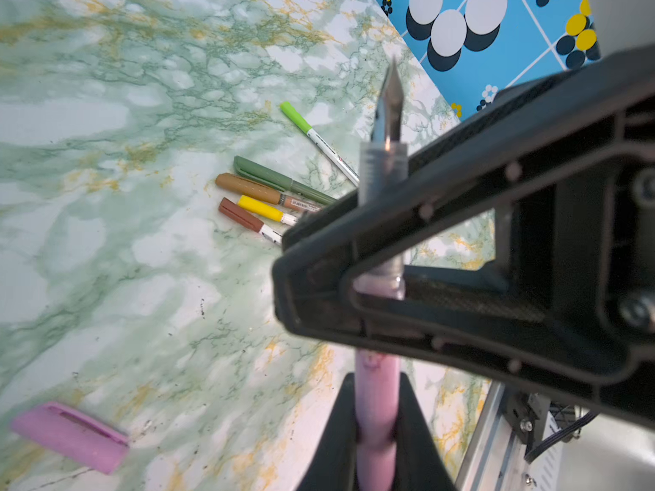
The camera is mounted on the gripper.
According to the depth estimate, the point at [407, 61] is fifty-two centimetres from the camera.
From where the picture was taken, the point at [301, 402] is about twenty-six centimetres away.
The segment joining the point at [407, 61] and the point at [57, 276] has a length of fifty-seven centimetres.
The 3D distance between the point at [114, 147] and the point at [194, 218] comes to eight centimetres.
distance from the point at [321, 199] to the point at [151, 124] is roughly seventeen centimetres
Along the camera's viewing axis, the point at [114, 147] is twenty-six centimetres out.
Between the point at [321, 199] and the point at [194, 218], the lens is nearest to the point at [194, 218].
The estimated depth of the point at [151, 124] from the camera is twenty-eight centimetres.
